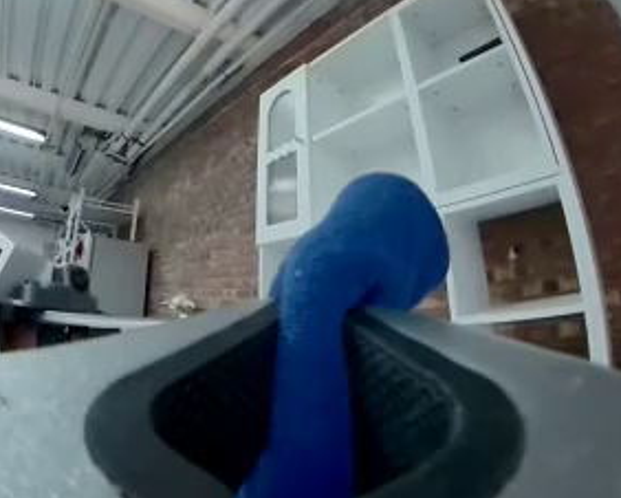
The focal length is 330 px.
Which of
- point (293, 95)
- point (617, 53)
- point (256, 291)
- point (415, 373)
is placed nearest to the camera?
point (415, 373)

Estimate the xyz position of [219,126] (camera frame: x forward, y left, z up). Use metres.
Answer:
(2.370, 0.712, 0.901)

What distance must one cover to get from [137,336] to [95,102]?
403.6 centimetres

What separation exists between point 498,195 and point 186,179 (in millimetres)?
2573

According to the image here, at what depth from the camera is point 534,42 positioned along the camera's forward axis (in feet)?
2.607

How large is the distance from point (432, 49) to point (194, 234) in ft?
6.698

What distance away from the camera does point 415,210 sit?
4.78 inches

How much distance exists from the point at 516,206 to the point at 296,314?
800mm

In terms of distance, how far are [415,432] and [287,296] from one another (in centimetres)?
5.3

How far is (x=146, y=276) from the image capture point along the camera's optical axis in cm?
299.3

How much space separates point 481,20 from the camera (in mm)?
837

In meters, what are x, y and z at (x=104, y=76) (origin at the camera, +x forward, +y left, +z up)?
(2.578, 2.020, 1.513)

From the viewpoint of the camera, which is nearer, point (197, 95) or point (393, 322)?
point (393, 322)

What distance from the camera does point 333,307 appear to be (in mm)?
109

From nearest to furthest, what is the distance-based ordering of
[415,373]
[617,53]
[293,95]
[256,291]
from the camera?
[415,373] → [617,53] → [293,95] → [256,291]

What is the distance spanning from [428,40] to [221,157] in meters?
1.702

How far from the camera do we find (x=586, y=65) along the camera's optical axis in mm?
690

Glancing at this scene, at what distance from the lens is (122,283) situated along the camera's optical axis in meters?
2.797

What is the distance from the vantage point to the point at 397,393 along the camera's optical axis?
0.087 metres

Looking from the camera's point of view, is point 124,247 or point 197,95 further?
point 124,247

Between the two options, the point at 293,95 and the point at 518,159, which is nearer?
the point at 518,159

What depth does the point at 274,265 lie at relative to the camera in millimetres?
1276

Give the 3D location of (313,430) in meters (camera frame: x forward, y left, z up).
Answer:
(0.106, -0.001, -0.057)
